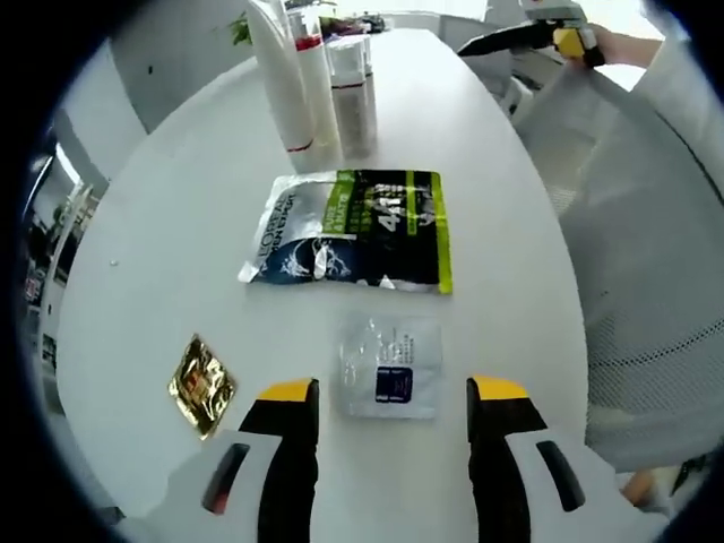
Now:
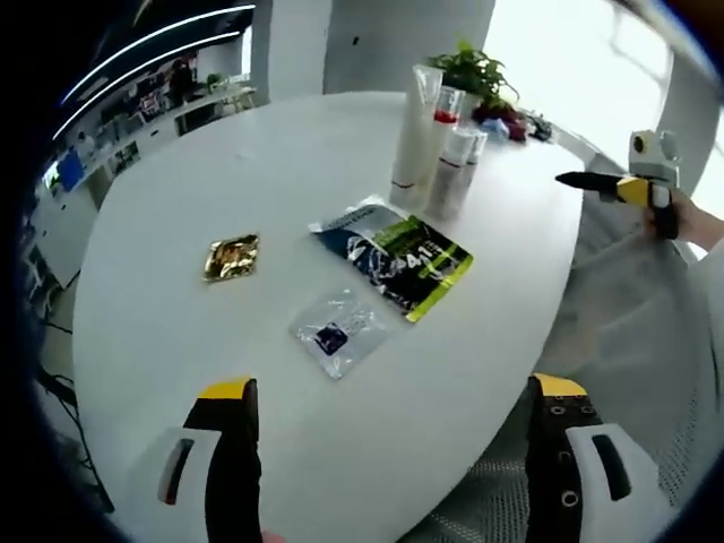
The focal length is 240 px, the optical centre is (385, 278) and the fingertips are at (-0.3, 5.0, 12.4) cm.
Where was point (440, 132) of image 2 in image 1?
[312, 61]
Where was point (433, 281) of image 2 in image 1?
[428, 228]
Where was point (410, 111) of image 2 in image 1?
[268, 61]
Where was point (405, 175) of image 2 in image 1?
[301, 134]
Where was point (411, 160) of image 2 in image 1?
[297, 111]
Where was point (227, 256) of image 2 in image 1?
[195, 390]
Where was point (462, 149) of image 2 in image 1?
[355, 63]
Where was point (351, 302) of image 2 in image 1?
[373, 326]
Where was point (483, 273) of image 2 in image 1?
[457, 183]
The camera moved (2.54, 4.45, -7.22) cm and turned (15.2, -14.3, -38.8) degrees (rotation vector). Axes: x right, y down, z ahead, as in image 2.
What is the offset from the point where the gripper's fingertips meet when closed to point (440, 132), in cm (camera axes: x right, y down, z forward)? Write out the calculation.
Same point in image 1: (312, 61)
Lens distortion: too large to triangulate
Estimated depth ≈ 24.8 cm
Right of the camera ≈ 6.7 cm
Down from the camera ≈ -17.8 cm
From the fingertips = (right, down, depth) − fingertips = (6.7, -17.8, 24.8) − (-0.3, 5.0, 12.4) = (7.0, -22.8, 12.4) cm
Between the fingers? no
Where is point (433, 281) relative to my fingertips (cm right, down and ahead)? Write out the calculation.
Same point in image 1: (428, 228)
Lens distortion: small
Without the rotation = (428, 228) rotated by (-15.2, 14.3, 38.8) degrees = (492, 348)
Parallax in y = 348 − 281 = 67 px
Pixels from centre = 348 − 278 = 70 px
Depth = (focal length × move down − pixels from centre × move ahead) / parallax = (240 × 4.45 − 70 × (-7.22)) / 67 = (1068 − (-505.4)) / 67 = 1573.4 / 67 = 23.5 cm
Right of the camera = (x − centre x) × depth / focal length = (433 − 385) × 23.5 / 240 = 4.7 cm
Down from the camera = (y − centre y) × depth / focal length = (281 − 278) × 23.5 / 240 = 0.3 cm
From the fingertips = (right, down, depth) − fingertips = (4.7, 0.3, 23.5) − (-0.3, 5.0, 12.4) = (5.0, -4.7, 11.1) cm
Between the fingers? no
